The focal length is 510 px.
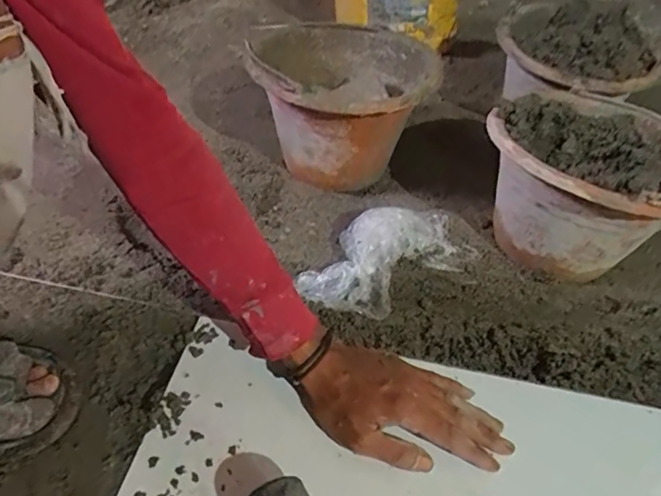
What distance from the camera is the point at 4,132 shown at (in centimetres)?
26.0

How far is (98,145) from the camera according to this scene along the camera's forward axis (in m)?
0.325

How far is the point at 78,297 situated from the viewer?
1.856ft

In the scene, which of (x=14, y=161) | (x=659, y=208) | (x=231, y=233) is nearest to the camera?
(x=14, y=161)

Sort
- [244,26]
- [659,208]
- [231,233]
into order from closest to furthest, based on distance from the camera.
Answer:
[231,233] < [659,208] < [244,26]

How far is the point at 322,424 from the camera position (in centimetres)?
45.4

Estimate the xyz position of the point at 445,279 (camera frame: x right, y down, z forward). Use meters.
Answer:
(0.140, 0.038, 0.625)

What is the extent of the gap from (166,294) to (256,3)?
909 millimetres

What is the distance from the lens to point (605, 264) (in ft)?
2.032

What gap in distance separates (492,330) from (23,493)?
1.549 ft

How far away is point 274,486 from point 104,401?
194 millimetres

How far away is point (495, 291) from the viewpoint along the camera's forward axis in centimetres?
62.7

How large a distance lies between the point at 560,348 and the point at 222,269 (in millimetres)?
377

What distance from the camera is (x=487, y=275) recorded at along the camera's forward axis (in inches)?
25.17

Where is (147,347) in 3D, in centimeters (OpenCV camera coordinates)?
(-18.6, 10.1, 52.0)

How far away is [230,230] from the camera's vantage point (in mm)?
426

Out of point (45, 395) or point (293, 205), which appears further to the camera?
point (293, 205)

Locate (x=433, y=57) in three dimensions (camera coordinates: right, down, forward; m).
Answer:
(0.138, -0.255, 0.689)

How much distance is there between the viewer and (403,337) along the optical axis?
56.4cm

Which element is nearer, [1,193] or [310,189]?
[1,193]

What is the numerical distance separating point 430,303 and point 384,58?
1.266ft

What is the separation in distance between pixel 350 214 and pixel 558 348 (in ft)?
1.017
